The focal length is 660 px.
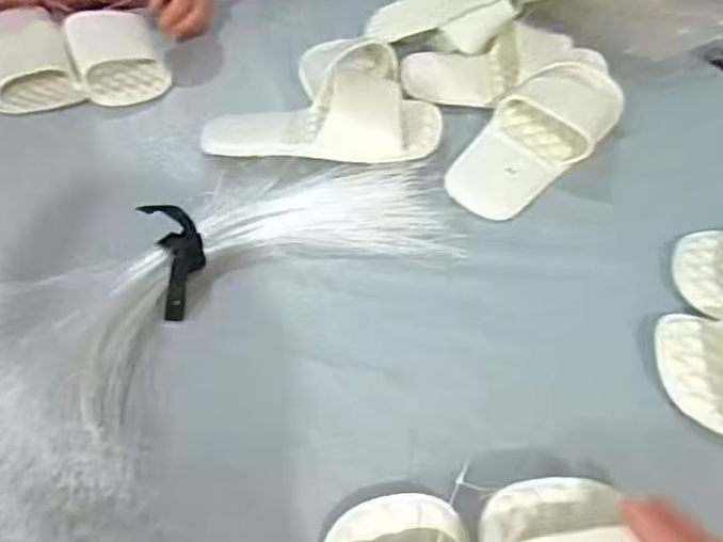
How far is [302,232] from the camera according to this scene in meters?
0.57

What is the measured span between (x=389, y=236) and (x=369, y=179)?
0.07 meters

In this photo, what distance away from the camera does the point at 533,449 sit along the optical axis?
45.5 cm

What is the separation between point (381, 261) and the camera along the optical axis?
55.6 centimetres

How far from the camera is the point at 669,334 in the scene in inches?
19.80

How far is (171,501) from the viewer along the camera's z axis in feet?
1.38

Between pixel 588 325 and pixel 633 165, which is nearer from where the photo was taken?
pixel 588 325

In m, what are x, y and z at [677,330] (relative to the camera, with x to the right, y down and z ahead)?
(0.245, 0.046, 0.508)

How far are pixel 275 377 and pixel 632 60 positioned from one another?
2.001 ft

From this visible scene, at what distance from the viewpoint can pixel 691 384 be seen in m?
0.48

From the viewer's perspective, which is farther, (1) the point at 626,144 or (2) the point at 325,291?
(1) the point at 626,144

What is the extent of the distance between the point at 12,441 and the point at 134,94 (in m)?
0.43

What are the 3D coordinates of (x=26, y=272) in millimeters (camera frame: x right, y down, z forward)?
(-274, 1, 536)

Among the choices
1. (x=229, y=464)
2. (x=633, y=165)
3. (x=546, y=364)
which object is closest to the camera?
(x=229, y=464)

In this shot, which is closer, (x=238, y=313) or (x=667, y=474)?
(x=667, y=474)

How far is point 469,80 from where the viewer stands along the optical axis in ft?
2.39

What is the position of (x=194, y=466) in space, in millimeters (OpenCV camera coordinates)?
(-111, 130, 436)

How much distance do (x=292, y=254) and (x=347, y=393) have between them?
13.9cm

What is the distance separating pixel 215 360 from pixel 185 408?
1.73 inches

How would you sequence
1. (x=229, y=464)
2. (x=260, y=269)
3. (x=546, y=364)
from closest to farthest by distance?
1. (x=229, y=464)
2. (x=546, y=364)
3. (x=260, y=269)

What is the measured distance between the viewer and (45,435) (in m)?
0.43

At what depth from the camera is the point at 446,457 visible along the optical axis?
450 millimetres

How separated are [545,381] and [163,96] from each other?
515 mm
